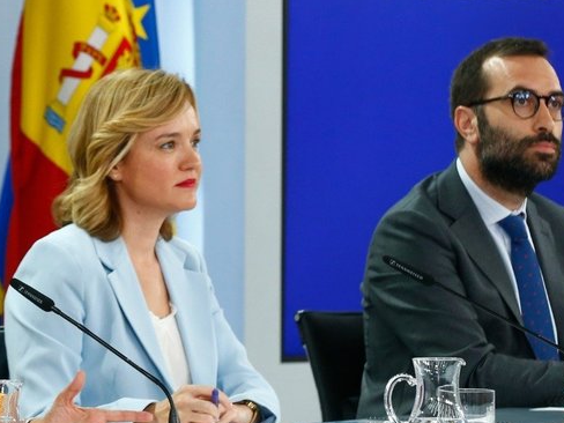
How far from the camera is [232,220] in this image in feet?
31.8

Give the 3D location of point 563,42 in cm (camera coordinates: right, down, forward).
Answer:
(99, -59, 1036)

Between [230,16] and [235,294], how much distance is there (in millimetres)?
911

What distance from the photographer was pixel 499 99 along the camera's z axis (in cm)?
761

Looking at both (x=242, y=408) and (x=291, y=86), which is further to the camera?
(x=291, y=86)

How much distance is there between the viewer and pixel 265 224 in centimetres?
980

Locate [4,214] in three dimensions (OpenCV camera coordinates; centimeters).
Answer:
(-83, 1, 880)

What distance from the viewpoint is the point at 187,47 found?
31.8 feet

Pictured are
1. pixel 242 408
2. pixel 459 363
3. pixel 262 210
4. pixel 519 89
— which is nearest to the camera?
pixel 459 363

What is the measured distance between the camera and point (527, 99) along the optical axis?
7.59m

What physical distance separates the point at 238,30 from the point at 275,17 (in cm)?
19

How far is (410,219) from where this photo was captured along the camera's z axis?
23.4ft

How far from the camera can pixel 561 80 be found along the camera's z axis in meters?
10.3

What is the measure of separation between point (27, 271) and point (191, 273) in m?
0.61

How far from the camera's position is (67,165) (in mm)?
8377

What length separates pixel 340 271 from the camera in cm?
993

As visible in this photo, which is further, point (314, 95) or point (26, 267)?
point (314, 95)

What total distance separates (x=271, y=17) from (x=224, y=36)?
241 mm

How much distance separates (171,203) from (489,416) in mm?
2183

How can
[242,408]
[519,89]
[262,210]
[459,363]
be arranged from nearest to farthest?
[459,363], [242,408], [519,89], [262,210]

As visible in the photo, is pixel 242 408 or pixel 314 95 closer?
pixel 242 408

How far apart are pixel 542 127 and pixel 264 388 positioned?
1286mm

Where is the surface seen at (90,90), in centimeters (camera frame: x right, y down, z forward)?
(-45, -28, 689)
